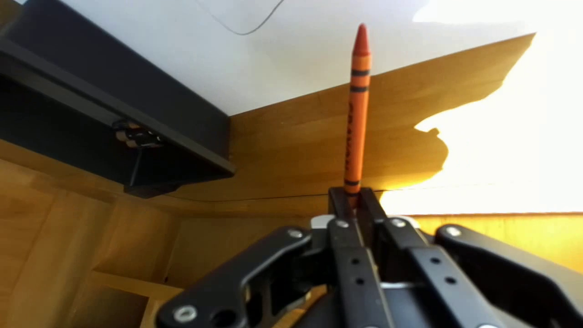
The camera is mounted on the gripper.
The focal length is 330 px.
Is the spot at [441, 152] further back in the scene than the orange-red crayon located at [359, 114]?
Yes
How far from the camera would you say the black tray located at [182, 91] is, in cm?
The black tray located at [182, 91] sits about 25 centimeters away.
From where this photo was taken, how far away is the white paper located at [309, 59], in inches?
The camera is 8 inches from the white paper located at [309, 59].
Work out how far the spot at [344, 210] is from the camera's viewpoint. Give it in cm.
The spot at [344, 210] sits about 14 centimeters away.
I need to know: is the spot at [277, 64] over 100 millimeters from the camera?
Yes
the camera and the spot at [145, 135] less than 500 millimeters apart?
Yes
